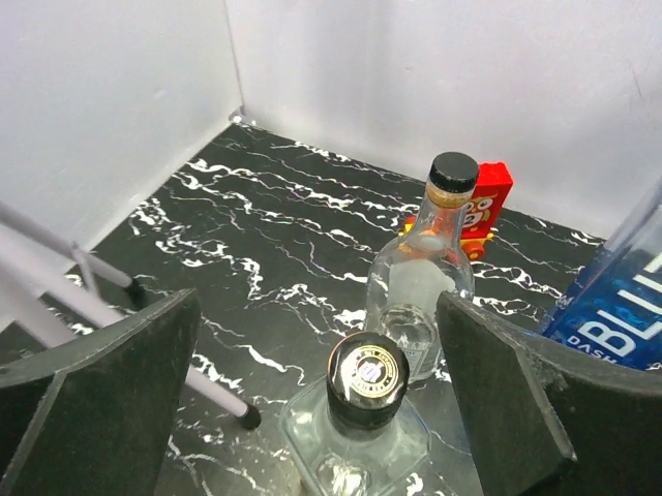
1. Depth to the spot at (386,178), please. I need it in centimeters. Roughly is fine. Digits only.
61
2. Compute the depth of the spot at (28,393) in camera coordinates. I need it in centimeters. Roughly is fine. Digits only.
6
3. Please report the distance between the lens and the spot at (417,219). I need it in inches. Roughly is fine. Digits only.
11
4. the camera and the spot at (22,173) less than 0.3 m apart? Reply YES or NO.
NO.
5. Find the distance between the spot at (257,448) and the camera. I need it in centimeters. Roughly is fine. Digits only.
38
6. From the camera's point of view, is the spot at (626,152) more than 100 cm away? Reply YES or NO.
NO.
